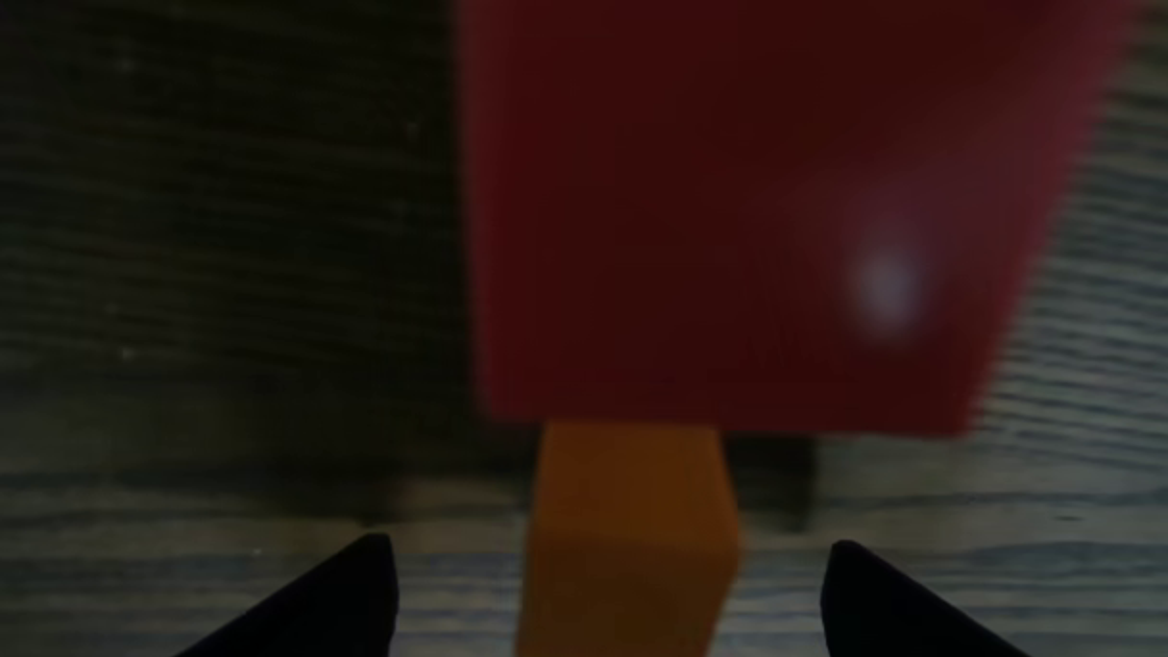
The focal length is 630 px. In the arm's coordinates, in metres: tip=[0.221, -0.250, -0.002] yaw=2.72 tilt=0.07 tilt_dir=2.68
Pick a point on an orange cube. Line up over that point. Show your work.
Orange cube: at (631, 542)
Spot straight below the gripper: (602, 577)
Error right in the image: about 0.003 m
Error up in the image: about 0.022 m
Image right, in the arm's axes = (cos(yaw), sin(yaw)) = (cos(2.72), sin(2.72)) = (-0.912, 0.409)
Image up, in the arm's axes = (-sin(yaw), cos(yaw)) = (-0.409, -0.912)
Move = error right * image right + error up * image up = 0.003 * (-0.912, 0.409) + 0.022 * (-0.409, -0.912) = (-0.012, -0.019) m
Goal = tip + move = (0.221, -0.250) + (-0.012, -0.019) = (0.209, -0.269) m
Distance to move = sqrt((-0.012)^2 + (-0.019)^2) = 0.022 m
Lined up before the move (within 0.02 m)? 0.022 >= 0.02, so no
